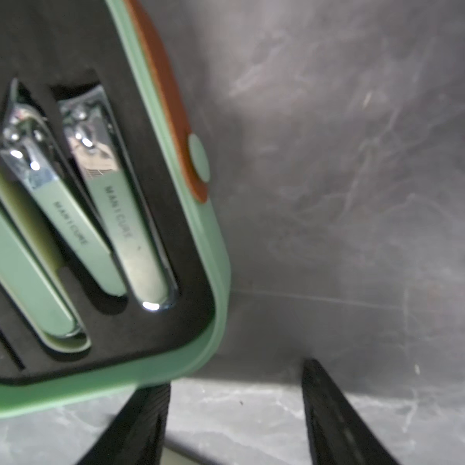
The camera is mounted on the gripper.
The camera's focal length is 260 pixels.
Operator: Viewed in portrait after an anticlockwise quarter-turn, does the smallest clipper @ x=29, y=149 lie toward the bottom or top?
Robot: bottom
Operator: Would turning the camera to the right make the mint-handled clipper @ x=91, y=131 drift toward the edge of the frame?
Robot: yes
